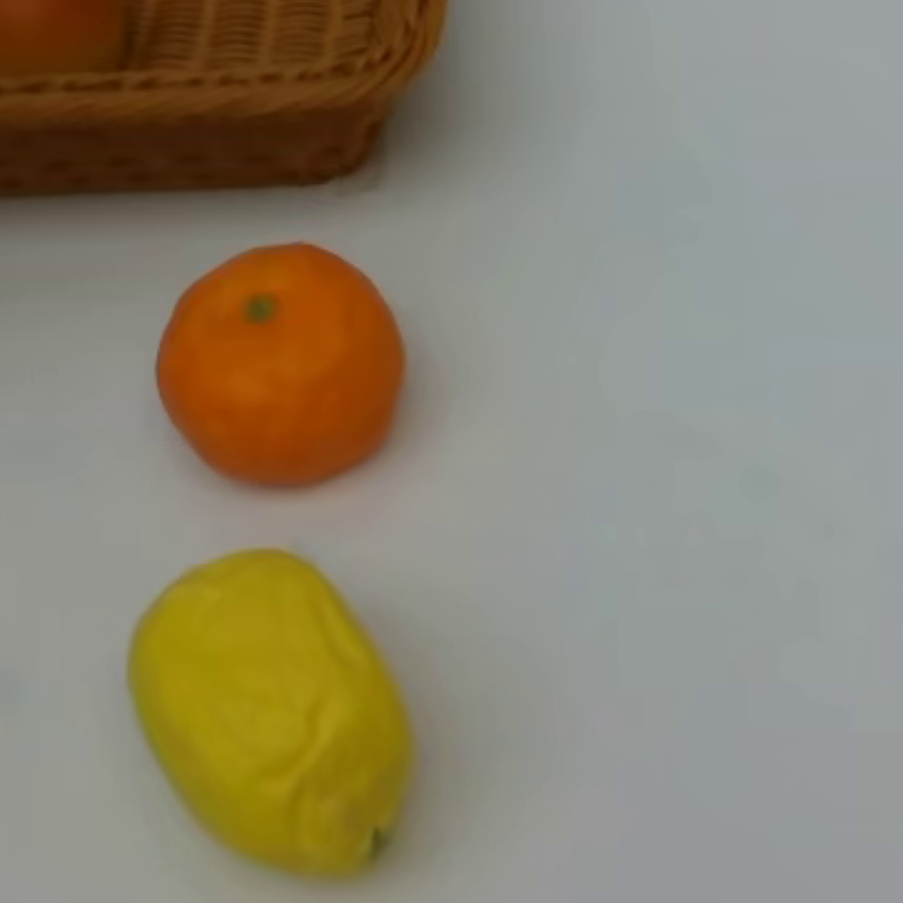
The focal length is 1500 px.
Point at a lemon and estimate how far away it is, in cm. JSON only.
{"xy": [268, 699], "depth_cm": 34.7}
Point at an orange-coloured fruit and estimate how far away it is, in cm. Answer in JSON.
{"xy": [278, 372], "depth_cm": 41.5}
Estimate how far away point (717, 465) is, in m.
0.446
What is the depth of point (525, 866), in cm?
36.9
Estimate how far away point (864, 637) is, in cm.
40.4
